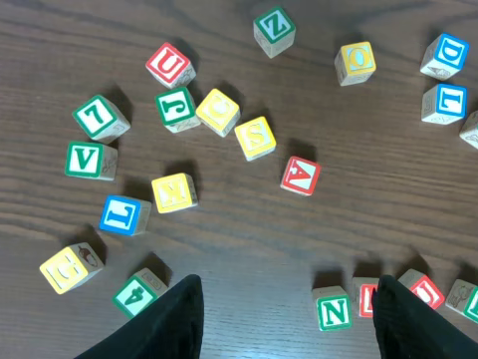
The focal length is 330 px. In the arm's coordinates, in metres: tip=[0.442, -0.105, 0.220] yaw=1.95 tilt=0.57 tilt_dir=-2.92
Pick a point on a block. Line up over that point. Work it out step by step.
Block: at (75, 264)
Where the gripper would land: (261, 237)
Offset right in the picture ≈ -0.159 m
Offset up in the picture ≈ -0.022 m
Picture right, in the arm's axes = (cos(yaw), sin(yaw)) = (cos(1.95), sin(1.95)) = (-0.370, 0.929)
Picture up, in the arm's axes = (-sin(yaw), cos(yaw)) = (-0.929, -0.370)
Move = offset right × picture right + offset up × picture up = -0.159 × (-0.370, 0.929) + (-0.022) × (-0.929, -0.370) = (0.079, -0.140) m
New position = tip + move = (0.442, -0.105) + (0.079, -0.140) = (0.521, -0.245) m
Distance to move = √(0.079² + (-0.140)²) = 0.161 m
Lined up already (within 0.02 m)? 0.161 ≥ 0.02, so no
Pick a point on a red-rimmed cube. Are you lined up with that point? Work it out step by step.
Red-rimmed cube: at (302, 171)
Where the gripper would land: (261, 237)
Offset right in the picture ≈ 0.035 m
Offset up in the picture ≈ 0.063 m
Picture right, in the arm's axes = (cos(yaw), sin(yaw)) = (cos(1.95), sin(1.95)) = (-0.370, 0.929)
Picture up, in the arm's axes = (-sin(yaw), cos(yaw)) = (-0.929, -0.370)
Move = offset right × picture right + offset up × picture up = 0.035 × (-0.370, 0.929) + 0.063 × (-0.929, -0.370) = (-0.071, 0.009) m
New position = tip + move = (0.442, -0.105) + (-0.071, 0.009) = (0.371, -0.096) m
Distance to move = √((-0.071)² + 0.009²) = 0.072 m
Lined up (within 0.02 m)? 0.072 ≥ 0.02, so no
